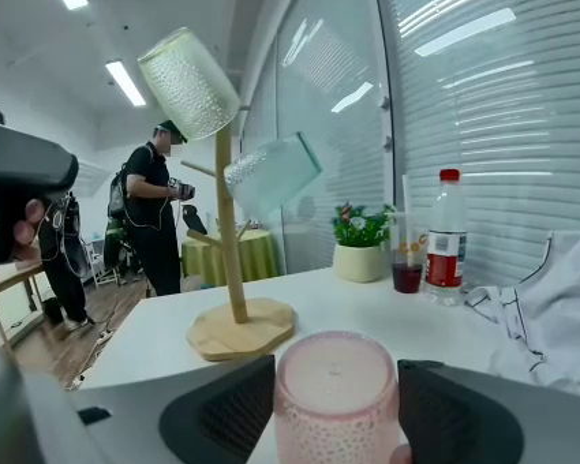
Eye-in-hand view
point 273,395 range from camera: 0.081 metres
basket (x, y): not visible
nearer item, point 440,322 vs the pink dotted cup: the pink dotted cup
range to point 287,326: 0.264 metres
